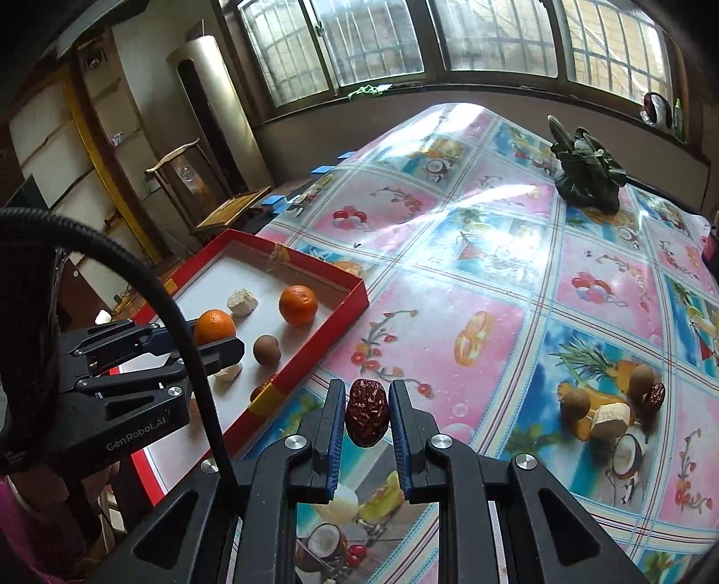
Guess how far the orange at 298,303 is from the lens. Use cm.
Approximately 22.7 cm.
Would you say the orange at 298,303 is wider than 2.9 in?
no
